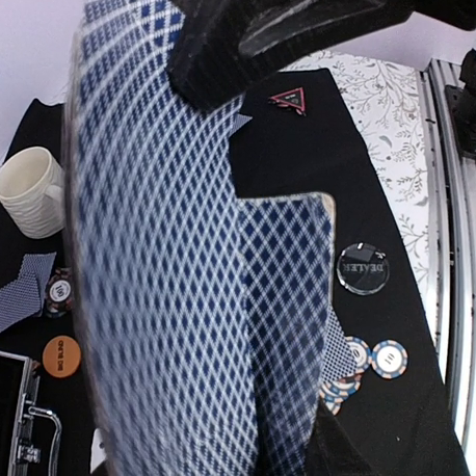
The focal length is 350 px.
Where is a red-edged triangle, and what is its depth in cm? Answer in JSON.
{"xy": [291, 99], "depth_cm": 55.3}
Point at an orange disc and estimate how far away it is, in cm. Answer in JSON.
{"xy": [62, 353], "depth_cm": 34.0}
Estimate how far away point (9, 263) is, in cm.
41.3
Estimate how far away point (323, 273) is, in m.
0.074
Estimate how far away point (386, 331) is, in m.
0.333
